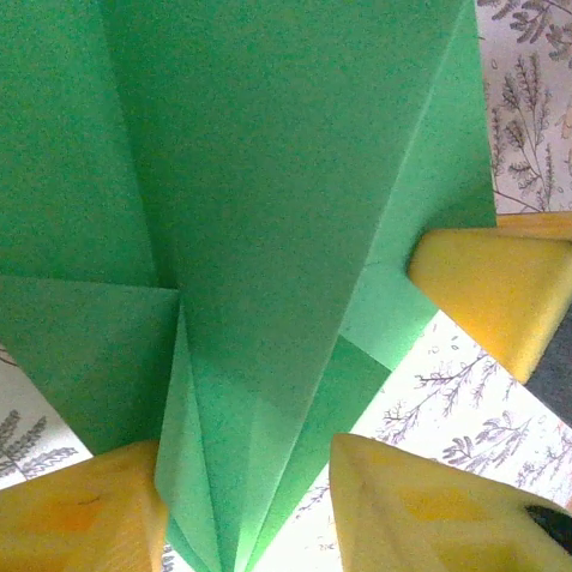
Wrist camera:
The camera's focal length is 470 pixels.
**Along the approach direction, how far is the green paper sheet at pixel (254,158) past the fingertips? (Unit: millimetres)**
around 12 millimetres

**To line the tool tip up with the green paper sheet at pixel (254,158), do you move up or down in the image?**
up

